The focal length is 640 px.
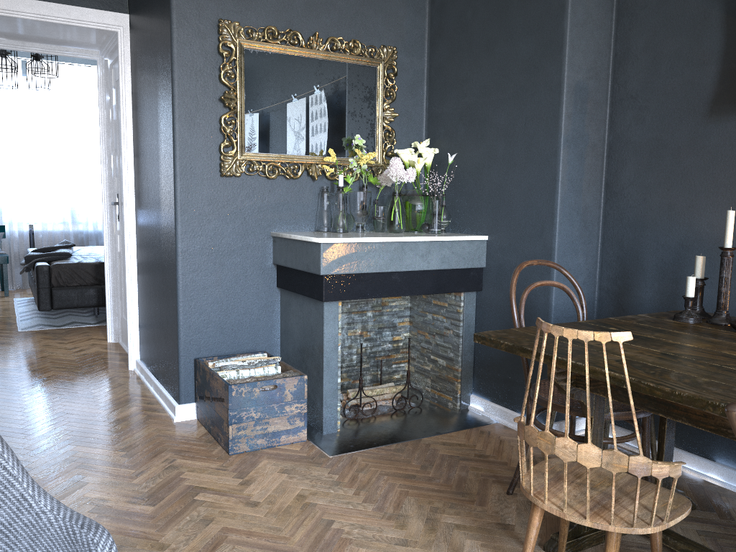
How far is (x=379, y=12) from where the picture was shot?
3.61m

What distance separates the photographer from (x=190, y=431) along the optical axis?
3.15 metres

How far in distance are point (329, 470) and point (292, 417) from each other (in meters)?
0.37

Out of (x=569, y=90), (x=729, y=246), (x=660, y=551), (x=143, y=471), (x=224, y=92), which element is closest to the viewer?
(x=660, y=551)

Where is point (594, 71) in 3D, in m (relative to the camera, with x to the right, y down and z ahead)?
(1.06, -1.01, 2.99)

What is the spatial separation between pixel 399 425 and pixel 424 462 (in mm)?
459

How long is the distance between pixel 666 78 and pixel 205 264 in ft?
7.69

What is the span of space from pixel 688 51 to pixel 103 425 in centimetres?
322

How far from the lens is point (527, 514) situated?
2.36 m

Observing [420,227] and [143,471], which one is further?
[420,227]

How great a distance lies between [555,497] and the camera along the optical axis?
1.67 meters

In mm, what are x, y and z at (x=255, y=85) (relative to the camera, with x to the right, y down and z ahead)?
(-580, -1033, 3287)

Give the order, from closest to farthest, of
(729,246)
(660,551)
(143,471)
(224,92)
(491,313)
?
(660,551)
(729,246)
(143,471)
(224,92)
(491,313)

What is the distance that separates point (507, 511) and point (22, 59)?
7.87 m

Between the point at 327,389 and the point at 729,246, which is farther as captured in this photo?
the point at 327,389

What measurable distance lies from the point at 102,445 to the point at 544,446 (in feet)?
7.10

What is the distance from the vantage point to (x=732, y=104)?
2.55 m

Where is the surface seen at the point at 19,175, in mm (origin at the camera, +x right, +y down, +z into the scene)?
(-4229, -1350, 7739)

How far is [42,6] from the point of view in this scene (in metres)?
3.74

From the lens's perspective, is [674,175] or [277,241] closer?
[674,175]

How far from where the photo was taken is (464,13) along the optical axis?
3487 millimetres

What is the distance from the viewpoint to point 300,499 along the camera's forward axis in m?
2.45

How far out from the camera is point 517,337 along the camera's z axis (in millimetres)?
2001
